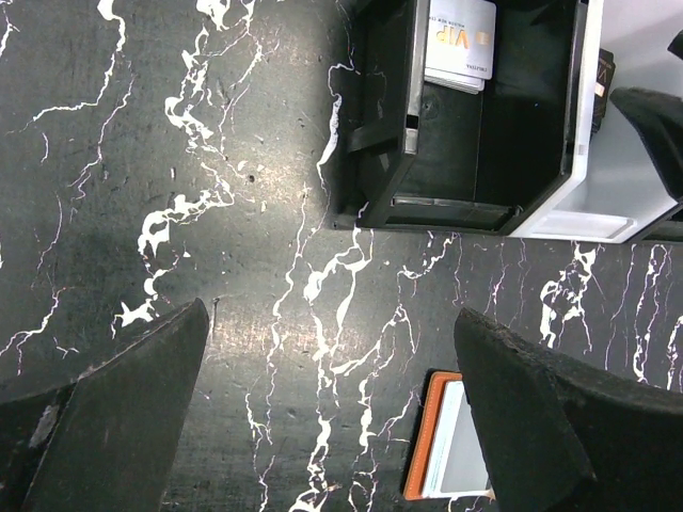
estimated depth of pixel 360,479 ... 315 millimeters
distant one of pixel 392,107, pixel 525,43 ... Pixel 525,43
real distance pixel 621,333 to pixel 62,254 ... 472 millimeters
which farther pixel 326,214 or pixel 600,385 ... Pixel 326,214
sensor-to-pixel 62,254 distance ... 233 millimeters
